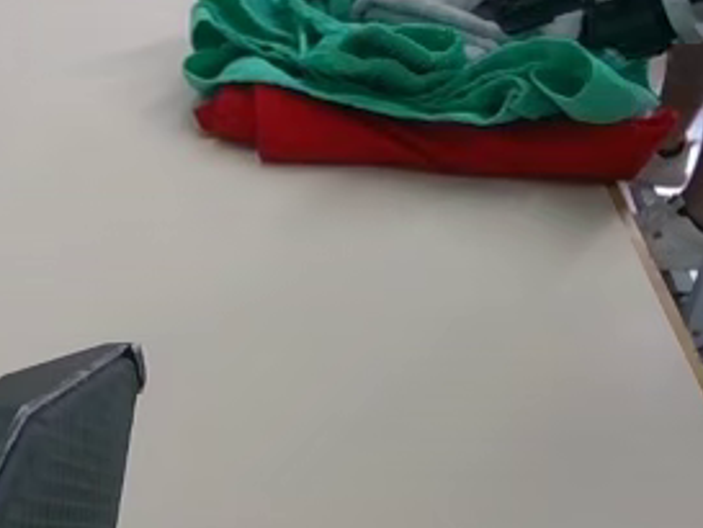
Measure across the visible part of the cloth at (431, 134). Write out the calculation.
Real size ~ 22.1 cm
Edges: (198, 119), (656, 149)
Size in the image = sqrt((656 - 198)**2 + (149 - 119)**2) = 459 px
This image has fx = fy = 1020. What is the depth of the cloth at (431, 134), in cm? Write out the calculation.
Distance from the camera = focal length * real size / size in the image = 1020 * 22.1 / 459 = 49.1 cm
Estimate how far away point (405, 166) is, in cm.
47.6
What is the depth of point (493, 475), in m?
0.308
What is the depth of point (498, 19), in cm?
49.8
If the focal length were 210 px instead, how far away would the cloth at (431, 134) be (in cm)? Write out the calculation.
Distance from the camera = focal length * real size / size in the image = 210 * 22.1 / 459 = 10.1 cm
